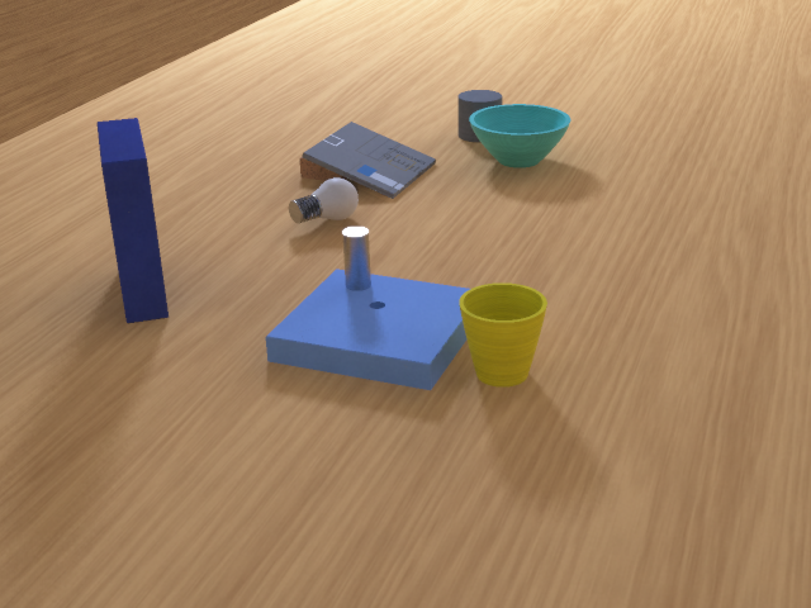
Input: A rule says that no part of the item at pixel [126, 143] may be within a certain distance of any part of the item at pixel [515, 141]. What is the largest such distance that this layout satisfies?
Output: ~0.273 metres
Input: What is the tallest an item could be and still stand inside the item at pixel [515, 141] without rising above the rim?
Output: ~0.032 metres
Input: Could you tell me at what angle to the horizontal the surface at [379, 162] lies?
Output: ~17 degrees
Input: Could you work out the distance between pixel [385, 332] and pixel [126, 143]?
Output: ~0.187 metres
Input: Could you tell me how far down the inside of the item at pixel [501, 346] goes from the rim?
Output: ~0.041 metres
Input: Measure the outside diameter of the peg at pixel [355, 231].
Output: ~0.015 metres
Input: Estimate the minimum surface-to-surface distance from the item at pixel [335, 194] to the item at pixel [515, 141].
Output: ~0.126 metres
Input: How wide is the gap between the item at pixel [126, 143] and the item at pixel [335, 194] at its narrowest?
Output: ~0.097 metres
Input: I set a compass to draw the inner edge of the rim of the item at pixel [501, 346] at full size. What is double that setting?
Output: ~0.041 metres
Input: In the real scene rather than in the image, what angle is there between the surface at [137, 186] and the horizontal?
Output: ~90 degrees
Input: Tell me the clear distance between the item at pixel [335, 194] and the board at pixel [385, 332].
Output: ~0.094 metres
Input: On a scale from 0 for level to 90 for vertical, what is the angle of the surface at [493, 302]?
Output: ~79 degrees
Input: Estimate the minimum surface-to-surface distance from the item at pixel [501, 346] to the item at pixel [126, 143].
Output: ~0.183 metres
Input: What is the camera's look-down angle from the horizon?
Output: ~27 degrees
